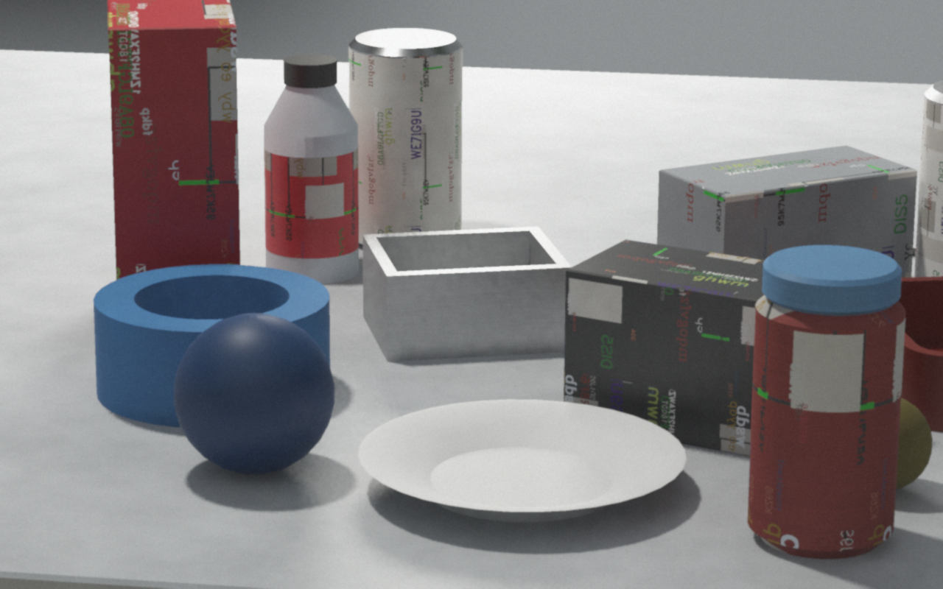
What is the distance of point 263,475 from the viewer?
123.3 cm

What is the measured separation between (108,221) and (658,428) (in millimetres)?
517

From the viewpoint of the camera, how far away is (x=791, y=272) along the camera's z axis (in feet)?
3.657

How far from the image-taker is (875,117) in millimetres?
1936

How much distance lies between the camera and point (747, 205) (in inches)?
56.02

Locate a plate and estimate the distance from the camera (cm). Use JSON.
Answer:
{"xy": [521, 458], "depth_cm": 124.5}

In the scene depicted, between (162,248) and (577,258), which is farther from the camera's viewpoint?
(577,258)

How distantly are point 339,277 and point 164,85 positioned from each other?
7.67 inches

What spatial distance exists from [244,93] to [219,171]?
0.606m

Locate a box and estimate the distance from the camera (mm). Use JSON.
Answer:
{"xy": [174, 133], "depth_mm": 1388}

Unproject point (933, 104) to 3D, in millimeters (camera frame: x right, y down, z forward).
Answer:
(245, -101, 1446)

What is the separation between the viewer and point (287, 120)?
1505 millimetres

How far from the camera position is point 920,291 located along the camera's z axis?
1406 millimetres

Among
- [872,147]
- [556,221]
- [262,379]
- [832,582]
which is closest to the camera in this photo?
[832,582]

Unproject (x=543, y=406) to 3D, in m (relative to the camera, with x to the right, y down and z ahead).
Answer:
(0.034, 0.053, 1.280)

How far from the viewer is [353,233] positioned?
5.025 feet

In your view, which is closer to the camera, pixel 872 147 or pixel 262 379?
pixel 262 379

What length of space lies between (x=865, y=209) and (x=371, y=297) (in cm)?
26.9

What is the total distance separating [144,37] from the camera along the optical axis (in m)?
1.372
